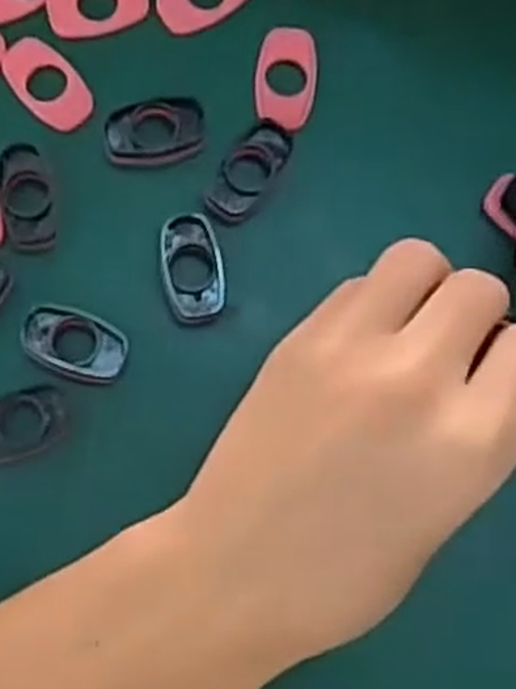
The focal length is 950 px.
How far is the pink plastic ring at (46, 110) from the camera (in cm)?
30.2
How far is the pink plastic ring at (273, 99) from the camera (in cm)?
30.3
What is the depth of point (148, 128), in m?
0.295
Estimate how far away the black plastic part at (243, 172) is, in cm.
29.9
